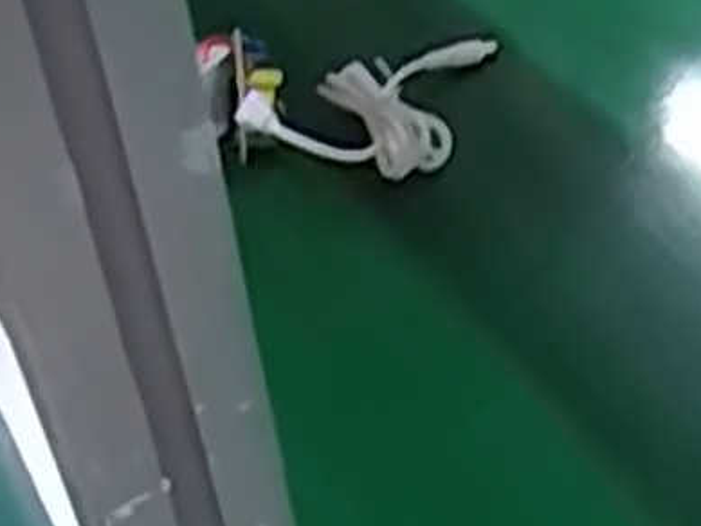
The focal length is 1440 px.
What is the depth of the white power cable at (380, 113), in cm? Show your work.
Edge pixels: (240, 92), (495, 54)
Real size ≈ 11.6 cm
Apparent size = √((495 - 240)² + (92 - 54)²) = 258 px
Distance from the camera = focal length × real size / apparent size = 1440 × 11.6 / 258 = 64.7 cm
